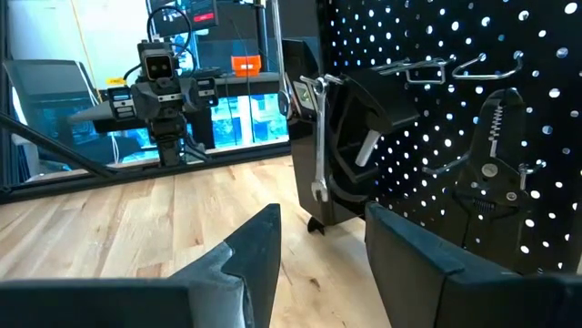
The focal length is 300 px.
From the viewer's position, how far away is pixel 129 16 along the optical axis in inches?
108.39

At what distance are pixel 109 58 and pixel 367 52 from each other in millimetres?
3201

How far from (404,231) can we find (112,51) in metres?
3.407

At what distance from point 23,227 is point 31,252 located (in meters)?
0.118

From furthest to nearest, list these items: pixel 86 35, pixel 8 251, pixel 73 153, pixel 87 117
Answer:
pixel 86 35, pixel 87 117, pixel 73 153, pixel 8 251

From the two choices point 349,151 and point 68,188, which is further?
point 68,188

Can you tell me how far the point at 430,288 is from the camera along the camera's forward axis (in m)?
0.063

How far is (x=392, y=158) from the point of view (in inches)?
13.21

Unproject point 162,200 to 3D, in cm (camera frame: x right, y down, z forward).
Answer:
(-26.6, 6.9, 58.0)

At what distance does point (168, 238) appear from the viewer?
0.453 m

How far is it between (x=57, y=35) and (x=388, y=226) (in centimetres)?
356.1

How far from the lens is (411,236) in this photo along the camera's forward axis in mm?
76

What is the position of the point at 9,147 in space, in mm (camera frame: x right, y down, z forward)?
(-645, -43, 656)

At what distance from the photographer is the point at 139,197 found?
606 millimetres

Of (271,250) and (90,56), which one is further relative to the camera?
(90,56)

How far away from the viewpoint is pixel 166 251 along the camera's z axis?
1.368 feet

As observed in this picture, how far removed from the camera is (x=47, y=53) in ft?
8.620
